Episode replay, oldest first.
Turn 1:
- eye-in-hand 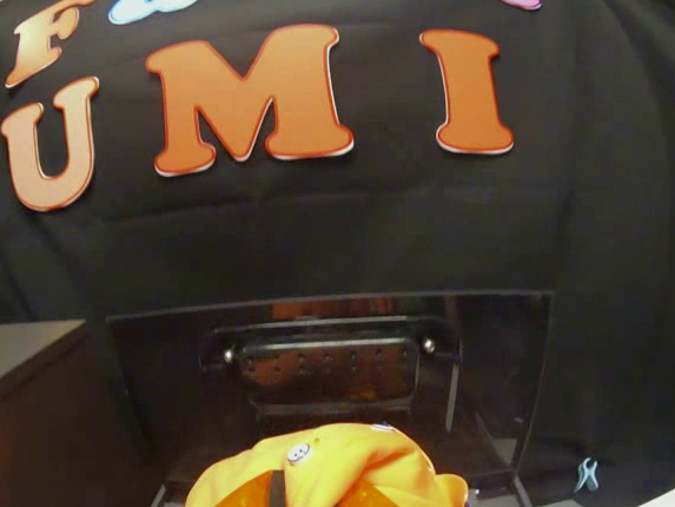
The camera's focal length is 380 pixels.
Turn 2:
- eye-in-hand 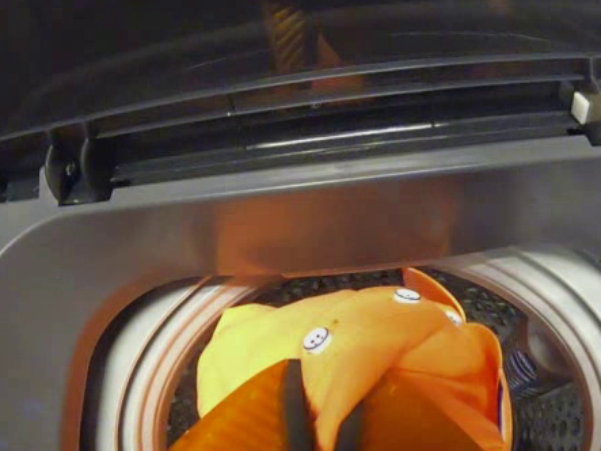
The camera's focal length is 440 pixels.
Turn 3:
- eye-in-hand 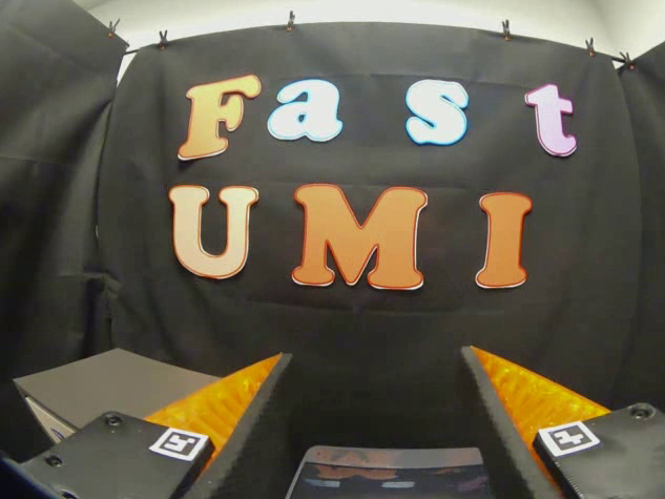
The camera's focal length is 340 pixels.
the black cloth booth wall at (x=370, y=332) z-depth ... 95.4 cm
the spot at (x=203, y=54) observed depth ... 98.9 cm
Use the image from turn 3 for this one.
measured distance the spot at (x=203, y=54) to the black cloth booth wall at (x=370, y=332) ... 124.8 cm
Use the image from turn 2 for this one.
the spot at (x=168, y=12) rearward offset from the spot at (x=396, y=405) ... 3.4 cm
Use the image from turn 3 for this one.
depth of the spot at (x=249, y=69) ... 99.4 cm
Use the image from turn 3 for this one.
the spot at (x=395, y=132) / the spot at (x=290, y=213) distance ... 41.6 cm
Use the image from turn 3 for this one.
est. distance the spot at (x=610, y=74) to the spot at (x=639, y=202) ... 66.6 cm
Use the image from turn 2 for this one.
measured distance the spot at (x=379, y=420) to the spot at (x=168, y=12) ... 17.6 cm
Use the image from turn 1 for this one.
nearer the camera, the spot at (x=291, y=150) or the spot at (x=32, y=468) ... the spot at (x=32, y=468)
